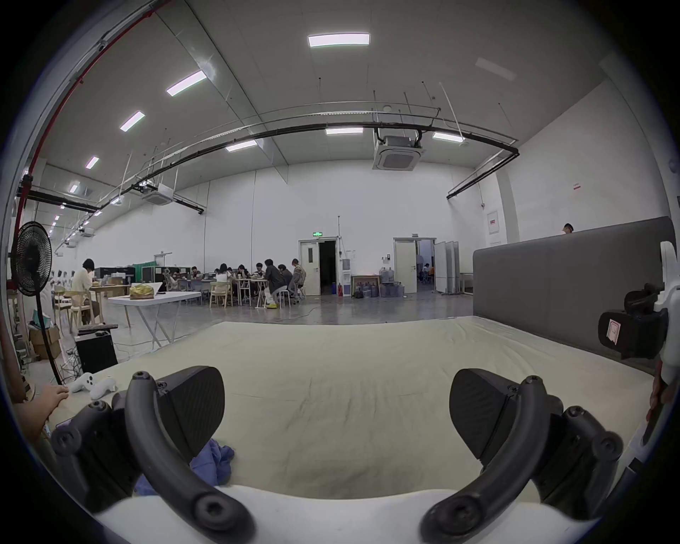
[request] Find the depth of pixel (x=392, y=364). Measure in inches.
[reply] 28.0 in from the camera.
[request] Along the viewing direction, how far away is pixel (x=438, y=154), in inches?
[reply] Depth: 258.7 in.
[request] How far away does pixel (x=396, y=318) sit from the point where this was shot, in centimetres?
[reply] The camera is 380.4 cm from pixel (x=396, y=318).
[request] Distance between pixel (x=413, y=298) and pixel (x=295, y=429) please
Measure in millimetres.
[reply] 6216 mm
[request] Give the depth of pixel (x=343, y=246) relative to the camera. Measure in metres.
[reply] It's 7.432 m away.
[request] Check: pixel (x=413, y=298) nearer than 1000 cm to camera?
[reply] yes
